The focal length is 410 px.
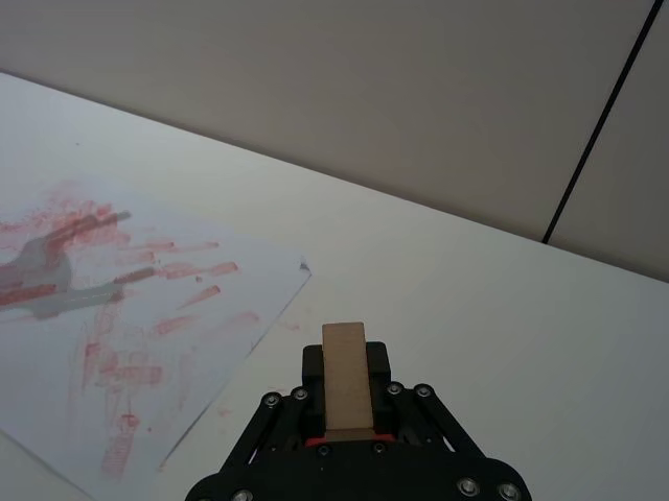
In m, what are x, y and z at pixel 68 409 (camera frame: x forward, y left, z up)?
(0.249, 0.164, -0.097)

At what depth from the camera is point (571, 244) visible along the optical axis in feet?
1.239

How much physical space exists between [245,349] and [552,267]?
0.861 feet

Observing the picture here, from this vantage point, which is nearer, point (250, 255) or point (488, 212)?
point (250, 255)

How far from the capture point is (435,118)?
0.368 metres

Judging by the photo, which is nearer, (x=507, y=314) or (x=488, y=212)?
(x=507, y=314)

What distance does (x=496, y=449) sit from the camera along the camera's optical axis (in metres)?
0.244

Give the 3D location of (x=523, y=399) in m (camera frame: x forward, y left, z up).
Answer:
(0.267, -0.122, -0.098)

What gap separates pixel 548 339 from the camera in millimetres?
300

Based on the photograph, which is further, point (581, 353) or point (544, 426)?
point (581, 353)

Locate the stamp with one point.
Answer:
(345, 373)

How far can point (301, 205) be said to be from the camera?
15.70 inches

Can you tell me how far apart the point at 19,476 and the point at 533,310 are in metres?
0.349

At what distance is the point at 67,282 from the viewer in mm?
320

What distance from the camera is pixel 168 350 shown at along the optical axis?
0.282 metres

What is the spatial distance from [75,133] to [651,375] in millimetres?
607

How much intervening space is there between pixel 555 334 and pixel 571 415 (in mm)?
63

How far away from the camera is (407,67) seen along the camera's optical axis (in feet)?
1.162
